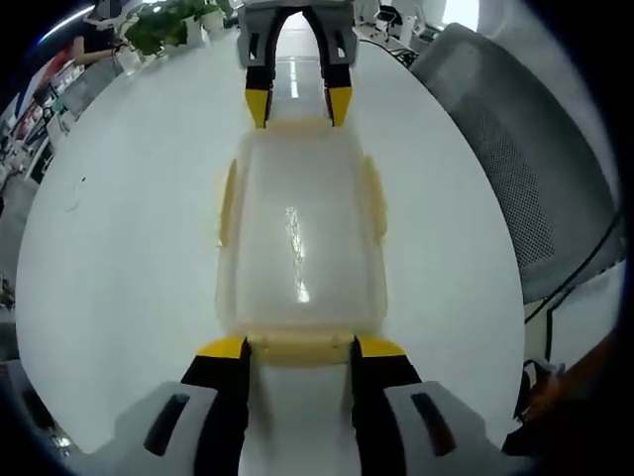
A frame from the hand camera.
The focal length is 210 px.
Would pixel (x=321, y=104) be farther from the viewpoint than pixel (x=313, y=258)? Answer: Yes.
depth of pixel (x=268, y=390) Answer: 11.5cm.
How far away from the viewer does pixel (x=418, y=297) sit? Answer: 13.5cm.
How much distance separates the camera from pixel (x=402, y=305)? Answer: 13.4cm.
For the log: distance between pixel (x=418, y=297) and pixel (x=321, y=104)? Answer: 21.9cm.
